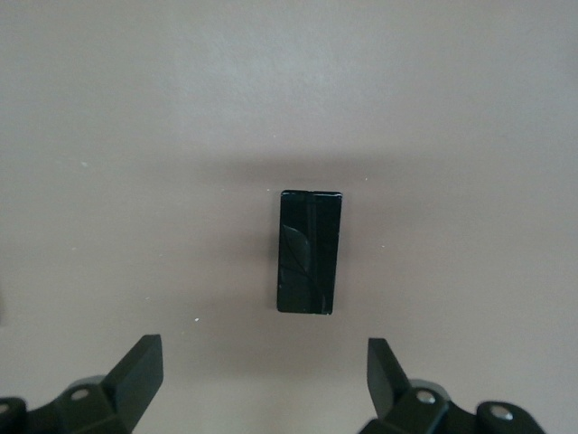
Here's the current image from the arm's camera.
Operator: Tell me the distance from the viewpoint to the spot near <309, 254>. Give it in centimeters. Round it.
Robot: 43
Operator: Looking at this photo, what's the depth of the spot at <284, 244> (centimeters)? Round it.
Robot: 42
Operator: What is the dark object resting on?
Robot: The dark object is resting on a plain, light greyish-beige surface.
Operator: Depth estimate for the spot at <487, 129>, please. Give it in centimeters. Round it.
Robot: 39
Operator: Quick check: how far is the spot near <309, 254> from the spot at <487, 129> (centimeters)? Round it.
Robot: 25
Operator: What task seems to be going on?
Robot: The gripper seems to be getting ready to pick up a dark rectangular object.
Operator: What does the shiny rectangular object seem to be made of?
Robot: It seems to be made of glossy plastic or glass.
